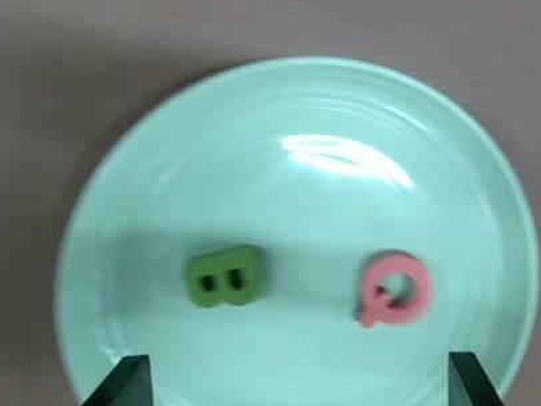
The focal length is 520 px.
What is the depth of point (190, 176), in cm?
21.1
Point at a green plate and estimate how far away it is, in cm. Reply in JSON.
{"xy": [328, 162], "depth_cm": 22.3}
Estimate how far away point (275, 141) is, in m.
0.22
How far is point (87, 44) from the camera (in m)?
0.20
